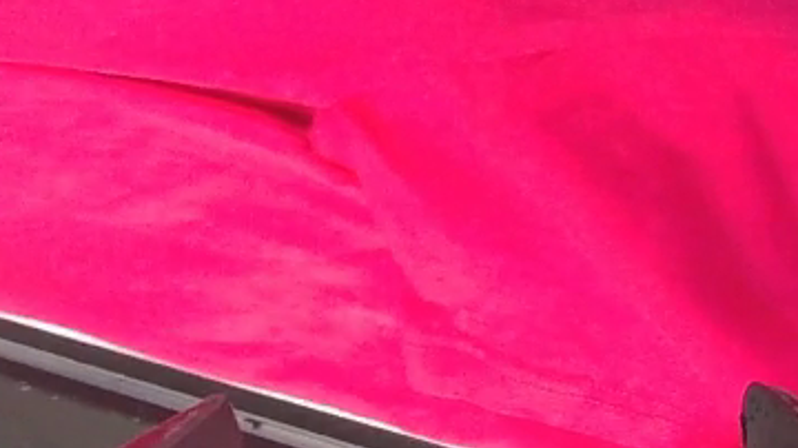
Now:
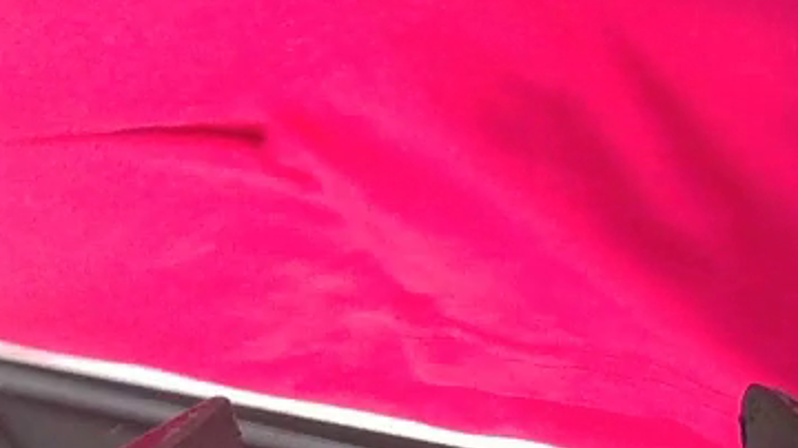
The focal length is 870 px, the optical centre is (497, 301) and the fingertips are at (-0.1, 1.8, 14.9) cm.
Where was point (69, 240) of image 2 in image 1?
[0, 176]
